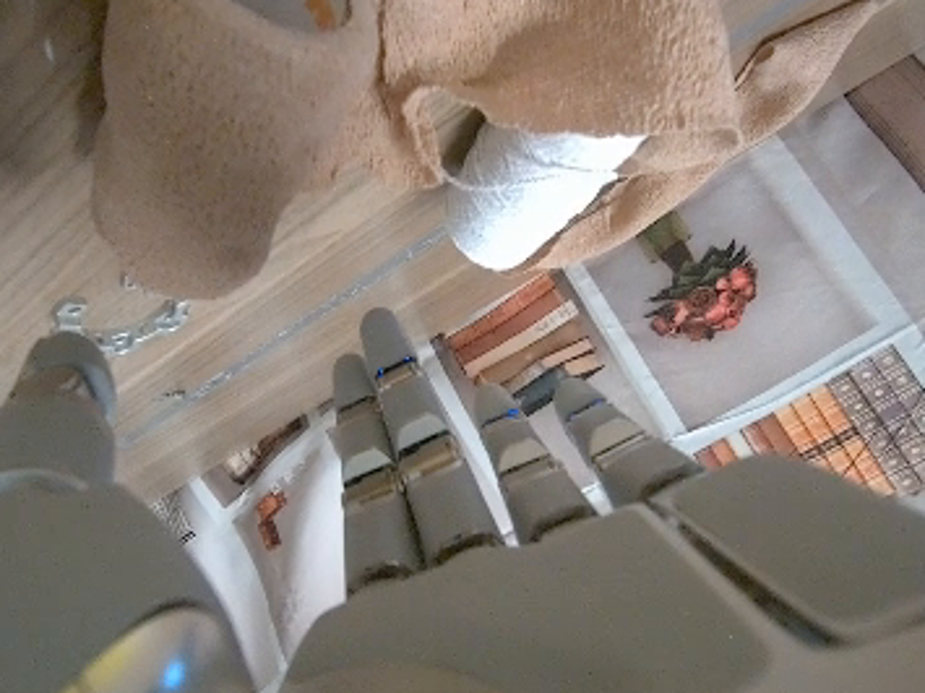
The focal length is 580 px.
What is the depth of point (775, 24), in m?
0.300
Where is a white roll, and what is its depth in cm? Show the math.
Location: (530, 181)
Edges: (487, 125), (571, 214)
Apparent size = sqrt((571 - 487)**2 + (214 - 125)**2) = 122 px
Actual size ~ 4.7 cm
Distance = focal length * actual size / apparent size = 580 * 4.7 / 122 = 22.3 cm
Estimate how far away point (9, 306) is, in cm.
21.1
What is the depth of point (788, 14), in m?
0.295
